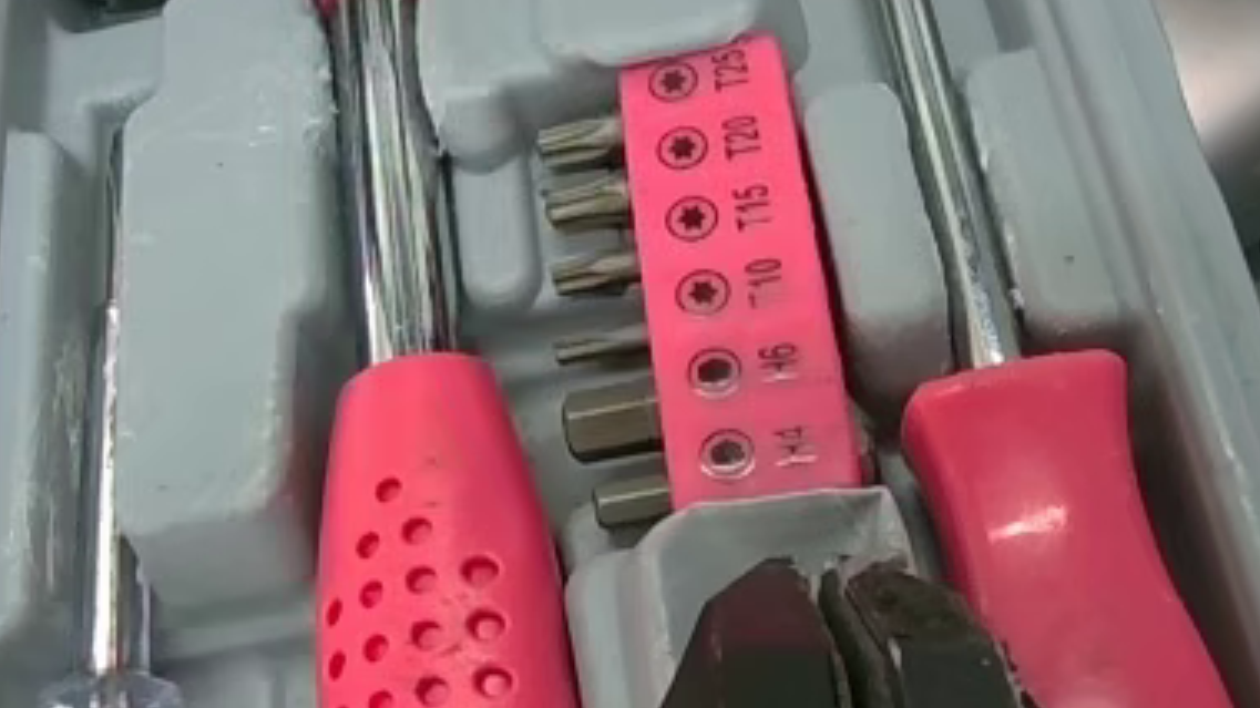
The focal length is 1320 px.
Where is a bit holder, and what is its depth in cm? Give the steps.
Pixel: (703, 270)
Edges: (643, 290), (823, 257)
Size in pixels = sqrt((823 - 643)**2 + (290 - 257)**2) = 183 px
Real size ~ 1.6 cm
Distance from the camera = focal length * real size / size in pixels = 1320 * 1.6 / 183 = 11.5 cm
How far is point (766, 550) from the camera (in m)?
0.11
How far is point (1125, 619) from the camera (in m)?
0.10
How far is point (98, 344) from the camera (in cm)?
12.5
